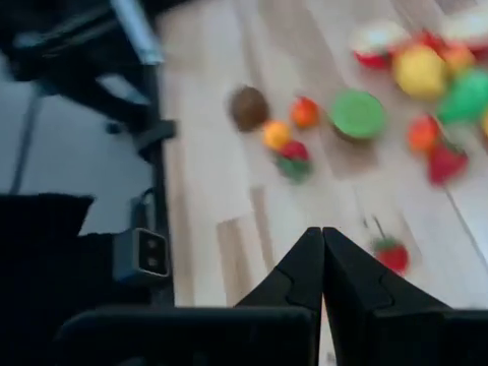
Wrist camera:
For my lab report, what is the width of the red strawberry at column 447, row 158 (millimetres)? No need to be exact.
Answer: about 33 mm
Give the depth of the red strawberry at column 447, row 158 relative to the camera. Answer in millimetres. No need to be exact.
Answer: about 270 mm
